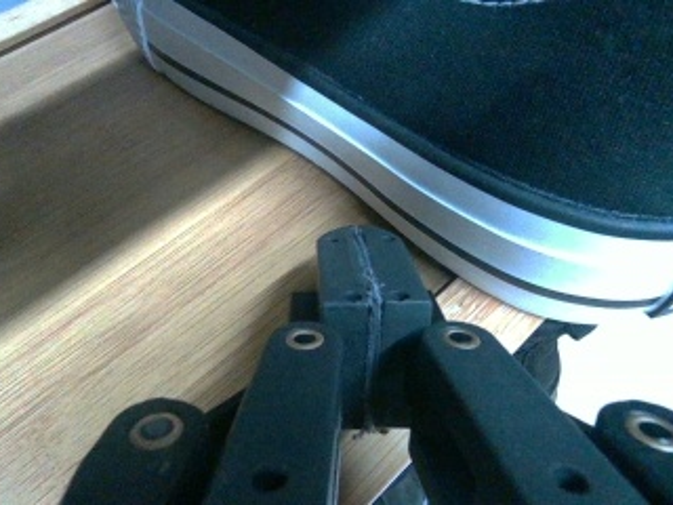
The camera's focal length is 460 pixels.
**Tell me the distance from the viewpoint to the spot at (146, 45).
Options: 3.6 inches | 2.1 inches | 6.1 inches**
6.1 inches

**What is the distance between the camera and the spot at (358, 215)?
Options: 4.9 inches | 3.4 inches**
4.9 inches

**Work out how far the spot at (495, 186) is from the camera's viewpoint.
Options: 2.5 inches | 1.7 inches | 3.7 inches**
3.7 inches

